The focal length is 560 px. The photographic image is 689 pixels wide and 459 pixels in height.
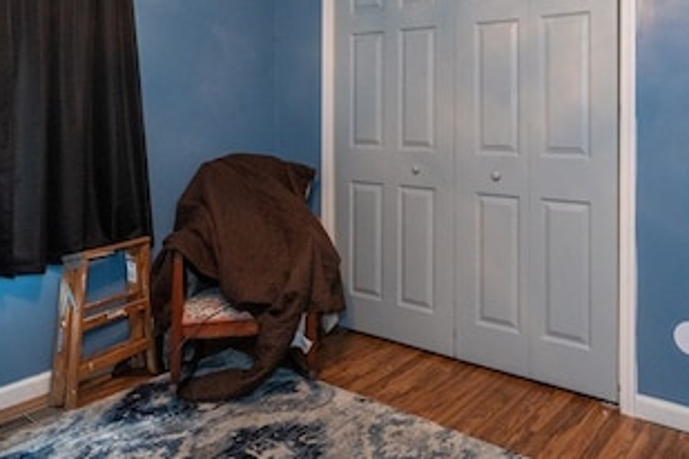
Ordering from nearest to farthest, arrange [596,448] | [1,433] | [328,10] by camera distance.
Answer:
[596,448] < [1,433] < [328,10]

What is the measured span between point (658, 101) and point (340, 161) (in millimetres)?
1662

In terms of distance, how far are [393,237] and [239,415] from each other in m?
1.06

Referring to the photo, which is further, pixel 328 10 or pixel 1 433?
pixel 328 10

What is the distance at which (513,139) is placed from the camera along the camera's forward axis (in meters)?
2.37

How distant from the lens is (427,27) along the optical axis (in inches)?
101

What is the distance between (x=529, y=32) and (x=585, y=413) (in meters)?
1.58

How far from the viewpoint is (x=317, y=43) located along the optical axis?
3.04 metres

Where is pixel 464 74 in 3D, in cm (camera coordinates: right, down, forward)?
(57, -72, 248)

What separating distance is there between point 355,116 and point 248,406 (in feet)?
4.73

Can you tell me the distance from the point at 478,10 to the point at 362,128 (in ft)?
2.92

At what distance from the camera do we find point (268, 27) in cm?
323

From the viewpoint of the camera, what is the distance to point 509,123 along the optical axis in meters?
2.37

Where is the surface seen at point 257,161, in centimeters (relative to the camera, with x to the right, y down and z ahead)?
(-41, -36, 289)

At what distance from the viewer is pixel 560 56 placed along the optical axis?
2161mm

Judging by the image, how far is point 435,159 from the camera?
2672mm

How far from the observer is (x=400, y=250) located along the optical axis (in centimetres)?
291

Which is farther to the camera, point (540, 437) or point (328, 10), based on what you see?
point (328, 10)

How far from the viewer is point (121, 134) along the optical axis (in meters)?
2.63

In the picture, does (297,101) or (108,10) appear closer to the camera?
(108,10)

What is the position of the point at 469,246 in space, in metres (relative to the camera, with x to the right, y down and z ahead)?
(0.60, 0.07, 2.63)

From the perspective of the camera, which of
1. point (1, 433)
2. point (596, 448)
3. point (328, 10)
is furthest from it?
point (328, 10)

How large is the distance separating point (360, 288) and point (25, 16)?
194 cm
